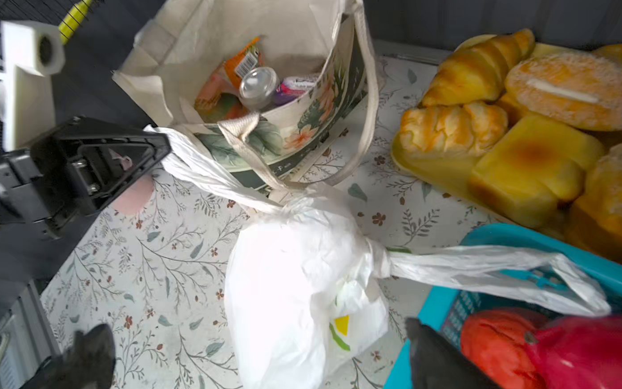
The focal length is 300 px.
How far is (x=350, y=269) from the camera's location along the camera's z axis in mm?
214

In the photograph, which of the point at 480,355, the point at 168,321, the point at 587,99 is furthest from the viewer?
the point at 168,321

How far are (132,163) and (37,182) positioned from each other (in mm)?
66

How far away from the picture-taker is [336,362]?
0.807ft

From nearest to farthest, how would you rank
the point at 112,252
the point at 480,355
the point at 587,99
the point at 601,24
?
1. the point at 480,355
2. the point at 587,99
3. the point at 601,24
4. the point at 112,252

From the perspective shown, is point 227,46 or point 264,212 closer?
point 264,212

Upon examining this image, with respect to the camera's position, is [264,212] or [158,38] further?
[158,38]

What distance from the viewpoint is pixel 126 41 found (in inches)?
21.47

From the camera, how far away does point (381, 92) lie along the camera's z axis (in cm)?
48.2

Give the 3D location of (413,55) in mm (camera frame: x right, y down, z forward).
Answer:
(161, -211, 500)

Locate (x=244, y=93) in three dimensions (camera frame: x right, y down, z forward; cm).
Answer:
(-8.8, -12.2, 36.8)

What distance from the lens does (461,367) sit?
0.270 feet

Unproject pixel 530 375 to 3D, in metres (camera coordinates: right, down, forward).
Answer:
(0.157, 0.122, 0.258)

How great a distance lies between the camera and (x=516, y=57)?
39.8cm

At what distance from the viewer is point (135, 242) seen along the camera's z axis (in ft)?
1.73

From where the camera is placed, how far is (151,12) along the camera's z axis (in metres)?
0.56

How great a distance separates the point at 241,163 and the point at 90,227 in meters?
0.48

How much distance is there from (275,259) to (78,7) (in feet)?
1.45

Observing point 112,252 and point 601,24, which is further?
point 112,252

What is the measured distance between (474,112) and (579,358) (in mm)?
241

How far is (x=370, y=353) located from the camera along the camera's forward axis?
36.0 cm

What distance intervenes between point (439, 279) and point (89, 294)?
58.7 centimetres

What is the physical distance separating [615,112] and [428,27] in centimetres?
25.8
